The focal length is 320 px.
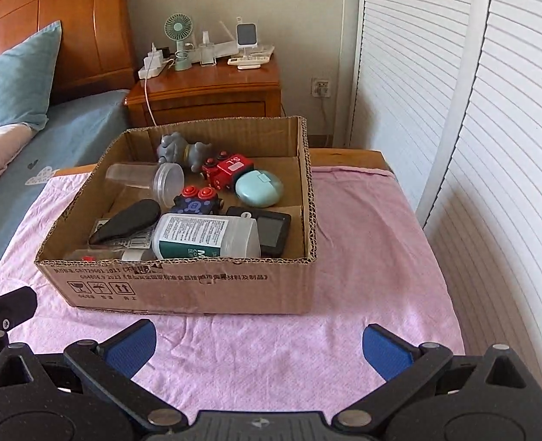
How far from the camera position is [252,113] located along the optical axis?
0.956m

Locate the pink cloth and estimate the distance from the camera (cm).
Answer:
[358,256], 33.1 cm

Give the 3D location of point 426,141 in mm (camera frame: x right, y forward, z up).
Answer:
(383, 713, 202)

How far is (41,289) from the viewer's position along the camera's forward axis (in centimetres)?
30.4

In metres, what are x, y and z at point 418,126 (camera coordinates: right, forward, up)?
(0.381, 0.746, 0.248)

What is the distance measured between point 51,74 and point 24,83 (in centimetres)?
11.4

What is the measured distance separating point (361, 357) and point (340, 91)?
1.262m

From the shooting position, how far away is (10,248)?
35.3cm

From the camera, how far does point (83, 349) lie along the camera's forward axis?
0.076 metres

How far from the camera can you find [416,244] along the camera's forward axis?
1.117ft

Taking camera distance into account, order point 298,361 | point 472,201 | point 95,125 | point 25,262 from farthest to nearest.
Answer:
point 95,125, point 472,201, point 25,262, point 298,361

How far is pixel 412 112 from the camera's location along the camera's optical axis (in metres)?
0.775

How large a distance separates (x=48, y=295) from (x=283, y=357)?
0.905 feet

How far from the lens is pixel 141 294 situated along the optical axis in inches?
10.23

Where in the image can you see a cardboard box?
(193, 288)

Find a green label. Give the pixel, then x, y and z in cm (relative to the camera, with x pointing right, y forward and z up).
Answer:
[207,241], at (-5.0, 24.9, -1.6)

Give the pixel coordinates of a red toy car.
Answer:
(227, 167)

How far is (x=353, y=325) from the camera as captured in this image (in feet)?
0.897

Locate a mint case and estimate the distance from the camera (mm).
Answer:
[257,189], 354 mm

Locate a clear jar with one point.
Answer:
[146, 175]

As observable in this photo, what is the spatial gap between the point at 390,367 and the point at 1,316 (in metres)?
0.173

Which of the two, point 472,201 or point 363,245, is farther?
point 472,201

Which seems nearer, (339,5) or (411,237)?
(411,237)
